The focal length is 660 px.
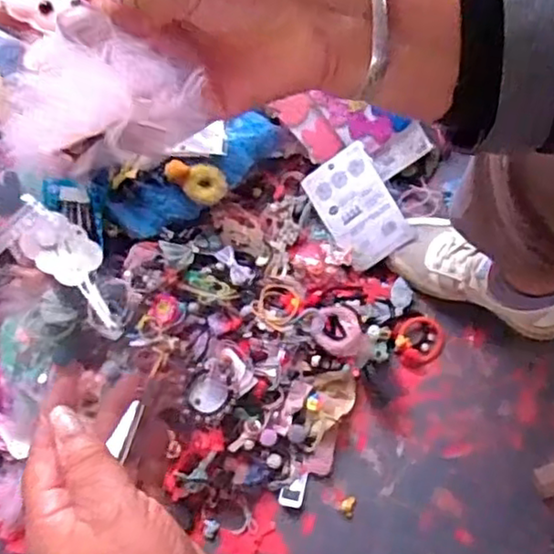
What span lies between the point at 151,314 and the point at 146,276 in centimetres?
4.5

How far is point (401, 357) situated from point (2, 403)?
1.544 feet

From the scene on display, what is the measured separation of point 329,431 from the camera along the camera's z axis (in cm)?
77.8

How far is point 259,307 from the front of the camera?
0.792 meters

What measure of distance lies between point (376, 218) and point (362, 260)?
0.055 meters

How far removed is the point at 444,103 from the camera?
294 millimetres

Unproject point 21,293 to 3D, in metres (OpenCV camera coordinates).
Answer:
(-0.293, 0.023, 0.810)

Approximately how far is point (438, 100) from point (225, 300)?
54.1cm

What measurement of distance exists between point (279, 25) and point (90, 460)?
0.200 m

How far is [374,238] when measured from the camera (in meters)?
0.819

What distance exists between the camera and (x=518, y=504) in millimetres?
741

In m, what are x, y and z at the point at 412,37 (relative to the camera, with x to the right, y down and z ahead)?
(0.058, -0.098, 0.281)

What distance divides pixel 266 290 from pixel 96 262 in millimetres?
205

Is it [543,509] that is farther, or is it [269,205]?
[269,205]

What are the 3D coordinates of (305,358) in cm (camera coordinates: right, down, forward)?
(3.7, 9.8, 77.5)

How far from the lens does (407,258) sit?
0.807 meters

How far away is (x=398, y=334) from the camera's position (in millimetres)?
800

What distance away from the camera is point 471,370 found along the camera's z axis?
0.789 m

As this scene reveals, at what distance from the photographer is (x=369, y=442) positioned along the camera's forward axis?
77.5 cm
